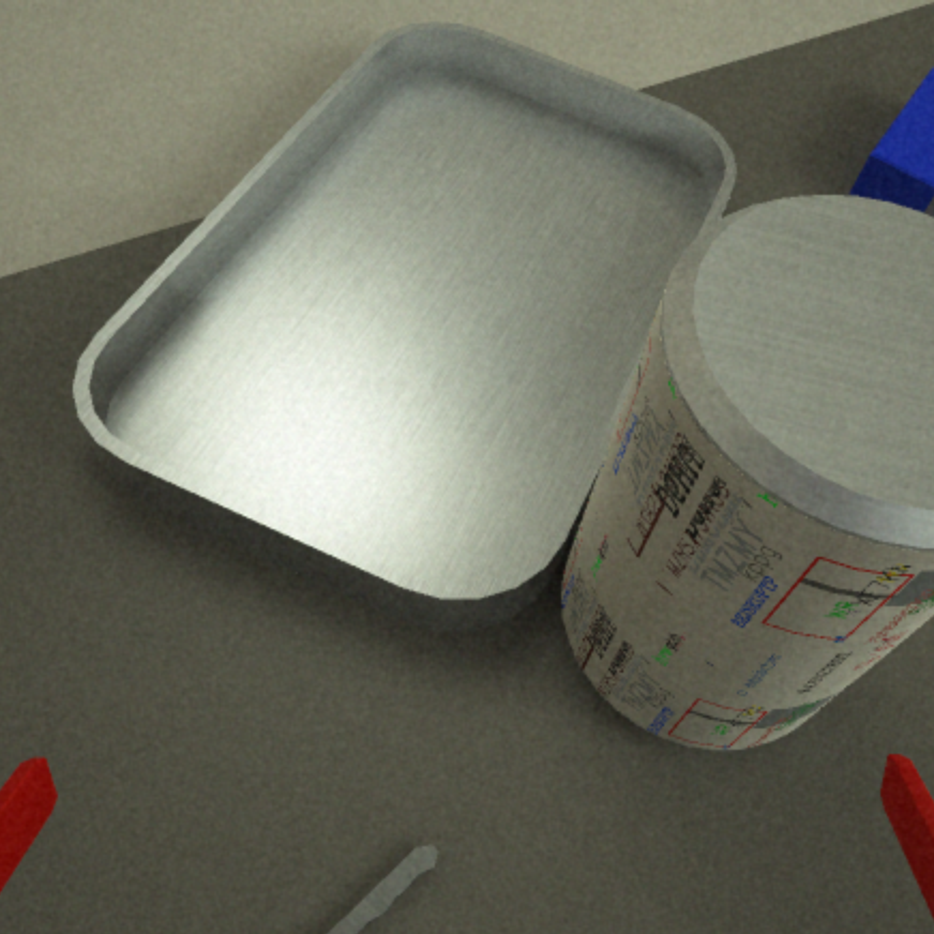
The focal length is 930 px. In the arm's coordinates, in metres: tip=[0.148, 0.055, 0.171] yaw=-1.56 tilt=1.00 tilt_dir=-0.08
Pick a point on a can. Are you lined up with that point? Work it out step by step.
Can: pixel (815, 463)
Spot straight below the gripper: (431, 901)
Offset right in the image ~ 0.048 m
Offset up in the image ~ 0.044 m
Image right, in the arm's axes = (cos(yaw), sin(yaw)) = (cos(-1.56), sin(-1.56)) = (0.011, -1.000)
Image up, in the arm's axes = (-sin(yaw), cos(yaw)) = (1.000, 0.011)
Move = offset right * image right + offset up * image up = 0.048 * (0.011, -1.000) + 0.044 * (1.000, 0.011) = (0.045, -0.048) m
New position = tip + move = (0.148, 0.055) + (0.045, -0.048) = (0.193, 0.007) m
Length of the move = sqrt(0.045**2 + (-0.048)**2) = 0.066 m
Lined up (within 0.02 m)? 0.066 >= 0.02, so no
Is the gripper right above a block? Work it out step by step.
Block: pixel (924, 142)
Spot straight below the gripper: (431, 901)
Offset right in the image ~ 0.159 m
Offset up in the image ~ 0.253 m
Image right, in the arm's axes = (cos(yaw), sin(yaw)) = (cos(-1.56), sin(-1.56)) = (0.011, -1.000)
Image up, in the arm's axes = (-sin(yaw), cos(yaw)) = (1.000, 0.011)
Move = offset right * image right + offset up * image up = 0.159 * (0.011, -1.000) + 0.253 * (1.000, 0.011) = (0.255, -0.156) m
New position = tip + move = (0.148, 0.055) + (0.255, -0.156) = (0.403, -0.101) m
Length of the move = sqrt(0.255**2 + (-0.156)**2) = 0.299 m
Lined up (within 0.02 m)? 0.299 >= 0.02, so no
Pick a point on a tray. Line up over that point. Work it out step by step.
Tray: pixel (412, 324)
Spot straight below the gripper: (431, 901)
Offset right in the image ~ -0.015 m
Offset up in the image ~ 0.159 m
Image right, in the arm's axes = (cos(yaw), sin(yaw)) = (cos(-1.56), sin(-1.56)) = (0.011, -1.000)
Image up, in the arm's axes = (-sin(yaw), cos(yaw)) = (1.000, 0.011)
Move = offset right * image right + offset up * image up = -0.015 * (0.011, -1.000) + 0.159 * (1.000, 0.011) = (0.159, 0.017) m
New position = tip + move = (0.148, 0.055) + (0.159, 0.017) = (0.307, 0.072) m
Length of the move = sqrt(0.159**2 + 0.017**2) = 0.160 m
Lined up to begin with (within 0.02 m)? 0.160 >= 0.02, so no
